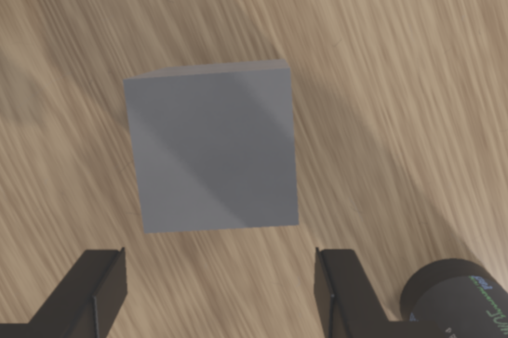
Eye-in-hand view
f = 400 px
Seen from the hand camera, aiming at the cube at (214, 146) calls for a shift up.
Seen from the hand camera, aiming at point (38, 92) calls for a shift up.
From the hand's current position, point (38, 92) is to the left.
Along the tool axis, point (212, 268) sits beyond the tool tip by 4.8cm.
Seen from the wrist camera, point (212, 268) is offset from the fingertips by 0.8cm to the left.
